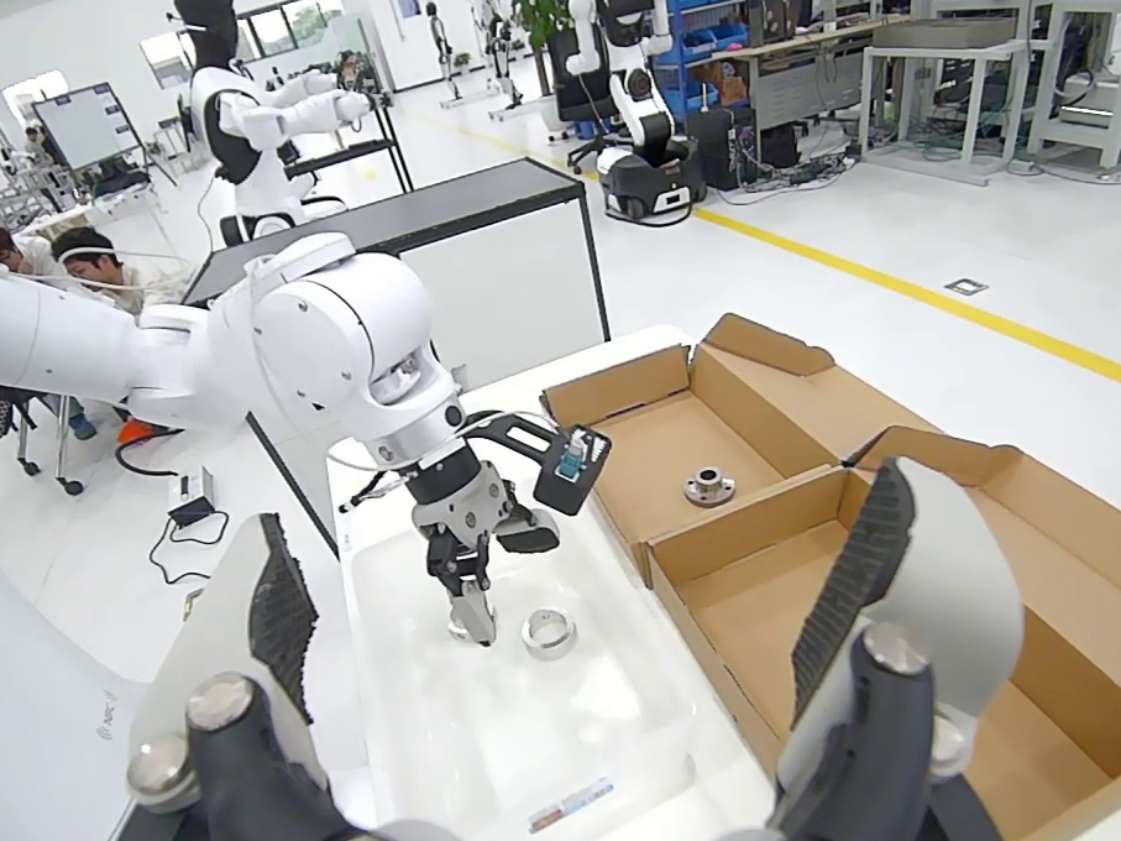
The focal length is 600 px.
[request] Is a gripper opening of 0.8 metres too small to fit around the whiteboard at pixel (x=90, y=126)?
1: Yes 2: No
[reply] 2
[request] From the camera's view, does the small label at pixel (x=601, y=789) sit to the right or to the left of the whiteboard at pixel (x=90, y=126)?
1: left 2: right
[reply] 2
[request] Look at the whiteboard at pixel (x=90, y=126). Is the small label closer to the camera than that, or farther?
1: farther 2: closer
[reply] 2
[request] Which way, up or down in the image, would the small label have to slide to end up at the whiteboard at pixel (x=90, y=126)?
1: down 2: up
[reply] 2
